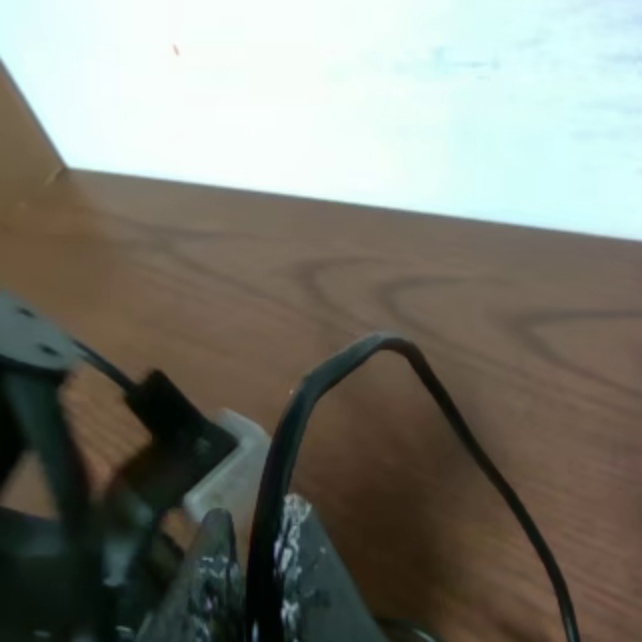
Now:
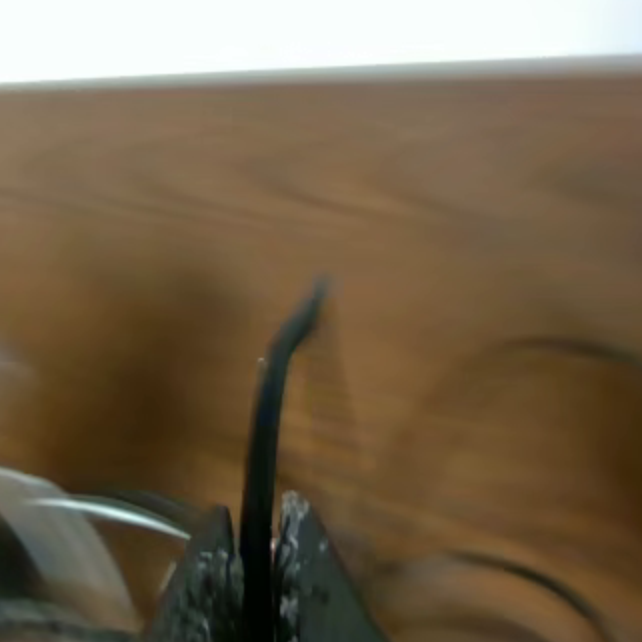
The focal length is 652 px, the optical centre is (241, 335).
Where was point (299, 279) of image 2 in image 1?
[544, 443]
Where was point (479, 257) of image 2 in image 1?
out of view
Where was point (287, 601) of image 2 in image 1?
on the gripper
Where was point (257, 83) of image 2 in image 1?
[521, 235]
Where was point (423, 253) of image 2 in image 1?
out of view
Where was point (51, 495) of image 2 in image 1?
hidden
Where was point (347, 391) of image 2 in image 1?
[585, 576]
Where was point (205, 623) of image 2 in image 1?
on the gripper
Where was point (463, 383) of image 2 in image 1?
out of view
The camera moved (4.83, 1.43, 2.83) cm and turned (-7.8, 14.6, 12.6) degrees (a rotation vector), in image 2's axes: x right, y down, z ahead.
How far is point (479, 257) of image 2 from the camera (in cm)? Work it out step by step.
In image 1: out of view, so can't triangulate
Estimated depth ≈ 38.0 cm
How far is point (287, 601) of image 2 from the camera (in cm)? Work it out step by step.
In image 1: it moves with the camera, so can't triangulate
Estimated depth ≈ 6.6 cm
